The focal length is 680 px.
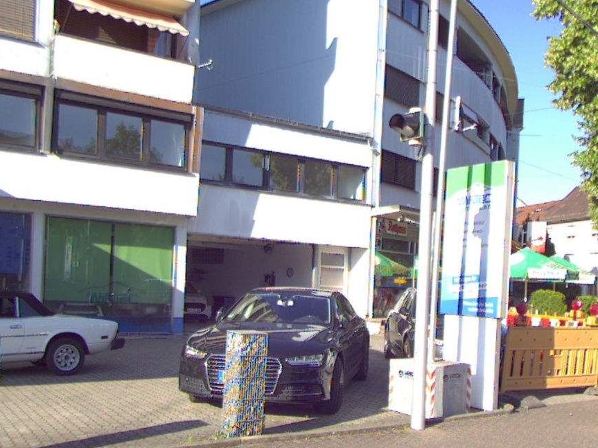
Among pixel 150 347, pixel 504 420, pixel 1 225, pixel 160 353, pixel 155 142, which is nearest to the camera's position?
pixel 504 420

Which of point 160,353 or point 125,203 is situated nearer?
point 160,353

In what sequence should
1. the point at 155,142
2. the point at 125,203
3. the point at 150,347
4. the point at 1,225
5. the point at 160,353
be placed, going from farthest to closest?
the point at 155,142
the point at 125,203
the point at 1,225
the point at 150,347
the point at 160,353

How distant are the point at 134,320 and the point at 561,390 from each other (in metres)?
11.0

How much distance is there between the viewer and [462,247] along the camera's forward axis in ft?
29.2

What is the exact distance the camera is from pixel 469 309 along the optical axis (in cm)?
872

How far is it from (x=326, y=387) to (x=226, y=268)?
1855cm

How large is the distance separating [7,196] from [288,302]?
8.36m

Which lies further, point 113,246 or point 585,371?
point 113,246

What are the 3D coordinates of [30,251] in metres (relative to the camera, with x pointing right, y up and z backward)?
(-6.41, -0.62, -16.25)

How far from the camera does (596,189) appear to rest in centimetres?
1670

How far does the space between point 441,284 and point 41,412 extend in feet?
17.2

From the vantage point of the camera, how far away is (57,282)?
16.6 meters

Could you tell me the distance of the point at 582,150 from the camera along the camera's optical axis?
691 inches

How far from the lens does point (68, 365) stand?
34.1 ft

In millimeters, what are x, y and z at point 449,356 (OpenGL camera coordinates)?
(1966, -1668, -8809)

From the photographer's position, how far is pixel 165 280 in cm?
1813

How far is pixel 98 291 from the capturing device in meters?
17.1

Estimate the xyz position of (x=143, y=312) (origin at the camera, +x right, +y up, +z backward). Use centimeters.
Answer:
(-407, -222, -1766)

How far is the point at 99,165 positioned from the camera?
16.5m

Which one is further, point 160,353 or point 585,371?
point 160,353

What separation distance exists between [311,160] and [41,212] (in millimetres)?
9832

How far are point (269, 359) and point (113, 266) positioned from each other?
1081 cm
